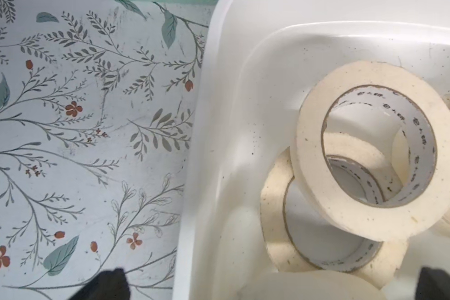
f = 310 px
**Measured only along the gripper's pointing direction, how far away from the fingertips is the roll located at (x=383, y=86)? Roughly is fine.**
0.15 m

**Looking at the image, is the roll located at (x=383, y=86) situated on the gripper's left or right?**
right

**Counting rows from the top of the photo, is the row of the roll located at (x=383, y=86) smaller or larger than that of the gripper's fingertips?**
smaller

